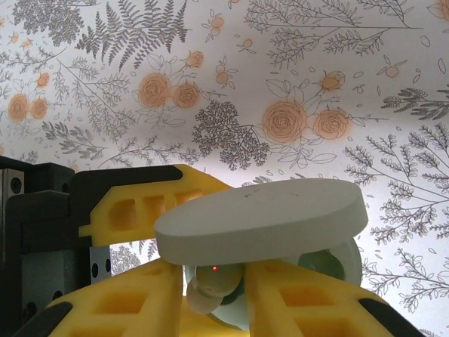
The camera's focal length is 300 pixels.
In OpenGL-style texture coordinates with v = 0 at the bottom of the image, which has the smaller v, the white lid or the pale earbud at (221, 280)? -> the pale earbud
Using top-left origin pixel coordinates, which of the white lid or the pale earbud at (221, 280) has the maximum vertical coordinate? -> the pale earbud
